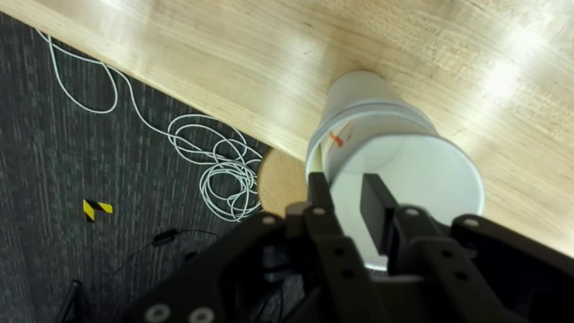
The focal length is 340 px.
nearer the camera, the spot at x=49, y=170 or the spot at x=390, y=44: spot at x=390, y=44
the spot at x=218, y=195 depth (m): 1.6
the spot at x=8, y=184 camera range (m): 1.7
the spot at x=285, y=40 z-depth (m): 0.3
